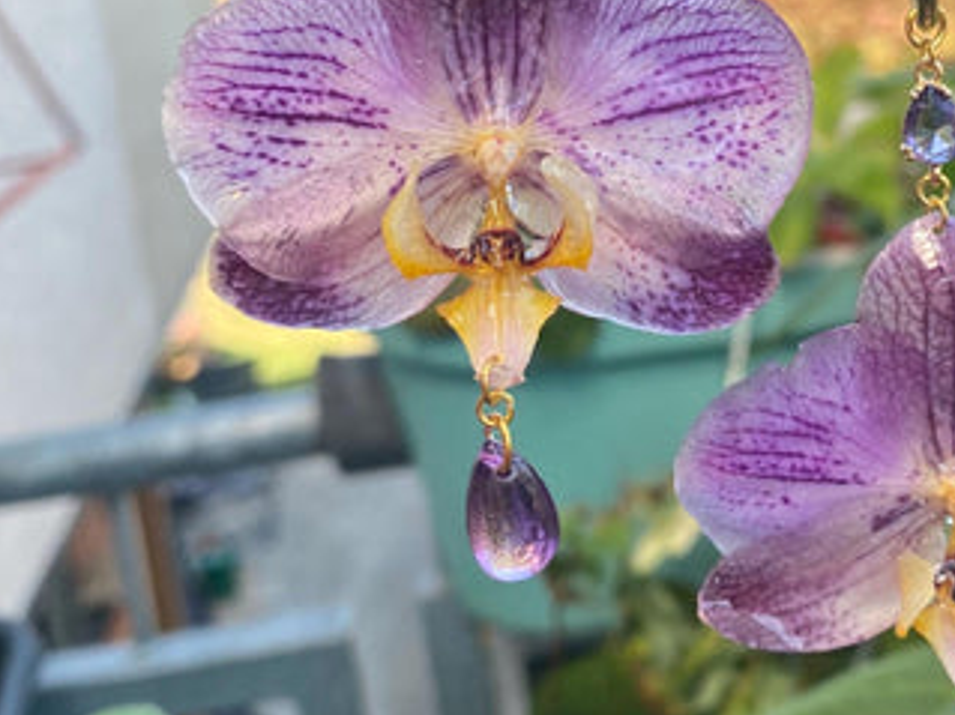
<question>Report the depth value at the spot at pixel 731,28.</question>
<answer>20.9 centimetres</answer>
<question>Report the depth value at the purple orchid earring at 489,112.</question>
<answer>21.2 centimetres</answer>
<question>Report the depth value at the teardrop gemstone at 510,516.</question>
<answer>20.9 centimetres</answer>
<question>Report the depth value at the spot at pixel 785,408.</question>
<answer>21.4 centimetres</answer>
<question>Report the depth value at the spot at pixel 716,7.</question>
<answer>20.9 centimetres</answer>
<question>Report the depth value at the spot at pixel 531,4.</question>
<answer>20.7 centimetres</answer>
